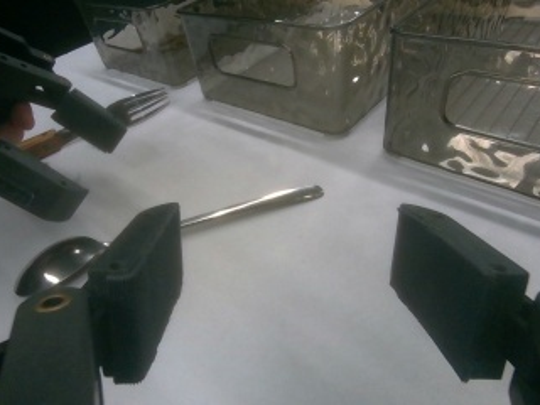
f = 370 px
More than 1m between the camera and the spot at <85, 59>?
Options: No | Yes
No
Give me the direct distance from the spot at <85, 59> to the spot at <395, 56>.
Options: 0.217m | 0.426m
0.426m
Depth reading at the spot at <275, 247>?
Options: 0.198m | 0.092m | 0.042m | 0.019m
0.198m
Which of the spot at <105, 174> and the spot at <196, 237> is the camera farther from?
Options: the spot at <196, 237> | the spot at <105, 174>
the spot at <105, 174>
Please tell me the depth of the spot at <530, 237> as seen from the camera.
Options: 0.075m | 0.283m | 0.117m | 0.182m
0.182m
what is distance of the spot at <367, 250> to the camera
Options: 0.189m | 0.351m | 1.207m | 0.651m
0.189m
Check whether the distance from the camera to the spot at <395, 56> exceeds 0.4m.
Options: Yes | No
No
